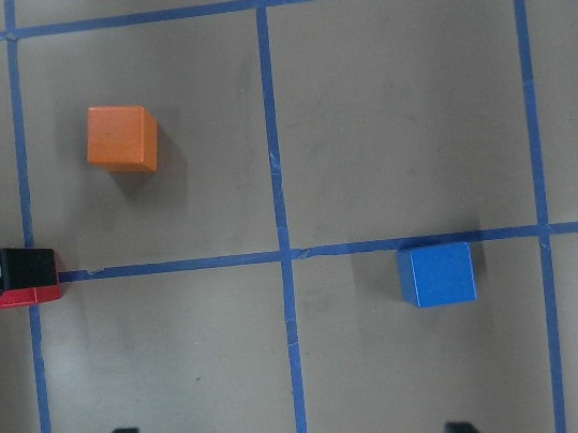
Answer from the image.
The blue block measures 6.1 centimetres across.
